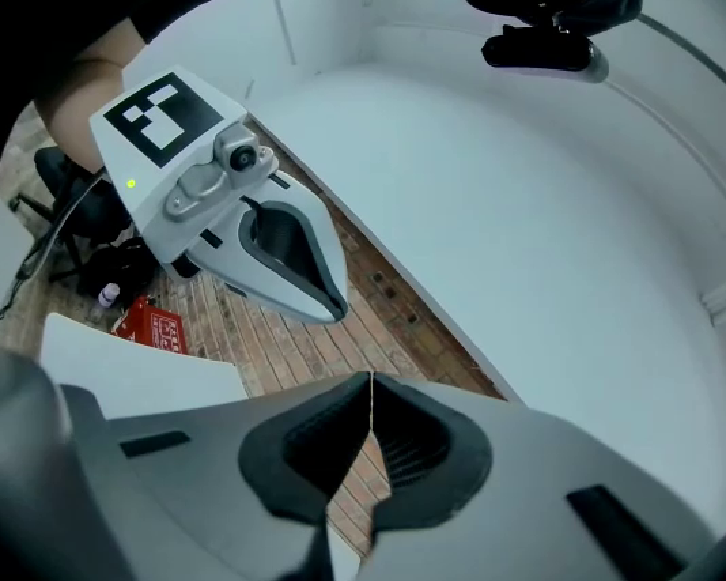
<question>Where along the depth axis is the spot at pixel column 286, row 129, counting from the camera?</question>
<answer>About 108.2 cm.</answer>
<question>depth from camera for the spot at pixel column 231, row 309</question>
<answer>About 78.6 cm.</answer>
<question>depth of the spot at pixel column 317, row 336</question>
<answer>About 70.4 cm.</answer>
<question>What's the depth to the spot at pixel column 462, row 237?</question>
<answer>About 60.9 cm.</answer>
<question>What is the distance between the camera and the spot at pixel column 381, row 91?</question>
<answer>About 116.2 cm.</answer>
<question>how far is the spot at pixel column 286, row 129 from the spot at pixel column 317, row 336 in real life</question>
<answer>About 131.8 cm.</answer>
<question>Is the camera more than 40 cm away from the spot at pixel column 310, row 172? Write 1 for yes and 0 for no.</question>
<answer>1</answer>
